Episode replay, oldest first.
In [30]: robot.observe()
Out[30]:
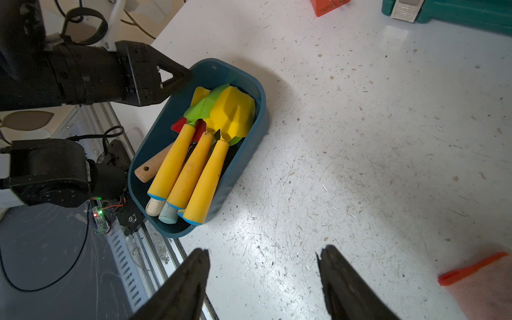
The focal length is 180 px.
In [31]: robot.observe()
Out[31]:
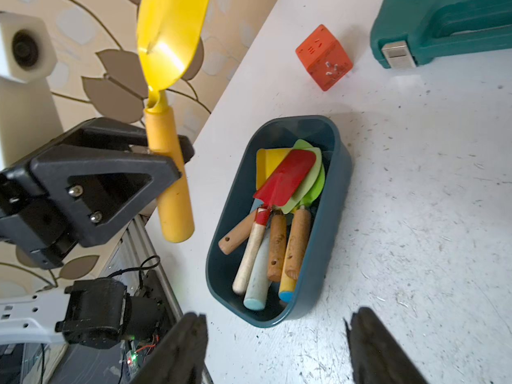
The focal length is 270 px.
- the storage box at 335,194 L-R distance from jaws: right by 7.4 cm
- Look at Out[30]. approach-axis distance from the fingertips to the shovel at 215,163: 15.0 cm
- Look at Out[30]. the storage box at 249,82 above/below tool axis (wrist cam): up by 6.1 cm
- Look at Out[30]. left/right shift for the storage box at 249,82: left by 1.7 cm
